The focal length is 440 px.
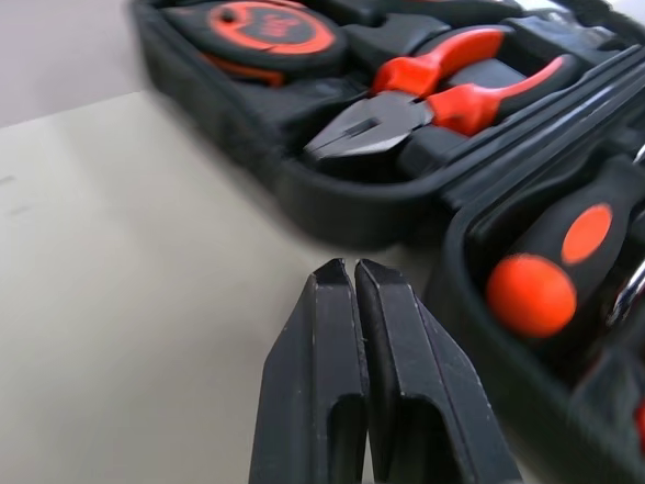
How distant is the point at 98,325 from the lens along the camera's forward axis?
0.10 metres

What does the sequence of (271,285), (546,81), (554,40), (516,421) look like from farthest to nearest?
(554,40)
(546,81)
(271,285)
(516,421)

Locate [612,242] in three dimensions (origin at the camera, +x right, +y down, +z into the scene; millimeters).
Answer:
(81, 0, 121)

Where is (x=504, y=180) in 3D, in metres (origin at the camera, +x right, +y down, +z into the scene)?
(0.051, -0.017, 0.123)

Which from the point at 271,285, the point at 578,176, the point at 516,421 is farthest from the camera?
the point at 578,176

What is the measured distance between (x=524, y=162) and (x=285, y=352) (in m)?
0.10

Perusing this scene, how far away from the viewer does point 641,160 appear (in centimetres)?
15.7

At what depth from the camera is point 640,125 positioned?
6.91 inches

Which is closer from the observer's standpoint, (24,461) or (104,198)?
(24,461)

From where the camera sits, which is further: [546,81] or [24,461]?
[546,81]

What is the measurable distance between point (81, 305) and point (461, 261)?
0.301 ft

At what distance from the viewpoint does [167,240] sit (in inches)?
4.72

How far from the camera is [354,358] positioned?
0.06m

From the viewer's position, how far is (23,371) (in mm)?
92

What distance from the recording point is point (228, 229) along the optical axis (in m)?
0.13

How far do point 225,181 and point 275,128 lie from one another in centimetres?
2.7

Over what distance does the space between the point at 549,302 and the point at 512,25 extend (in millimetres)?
172

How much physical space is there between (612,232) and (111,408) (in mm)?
137

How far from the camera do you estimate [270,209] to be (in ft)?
0.44

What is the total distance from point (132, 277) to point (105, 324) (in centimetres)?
1.4

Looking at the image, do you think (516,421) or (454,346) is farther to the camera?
(516,421)

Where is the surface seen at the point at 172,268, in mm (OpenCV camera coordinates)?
(-40, 7, 115)

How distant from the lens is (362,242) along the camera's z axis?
12.4cm
